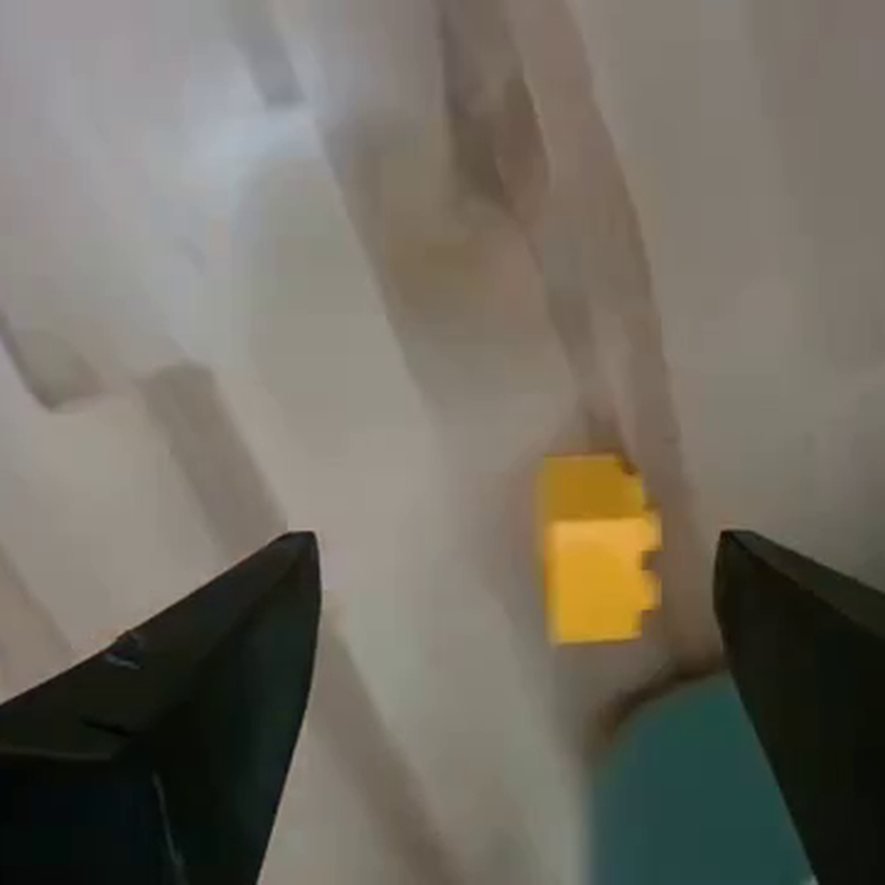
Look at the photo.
Ignoring sideways offset, the lone small yellow block at 596,546 is ahead of the fingertips along the gripper's pointing direction by 0.057 m.
Measured left/right from the fingertips, the lone small yellow block at 596,546 sits 0.018 m to the right.
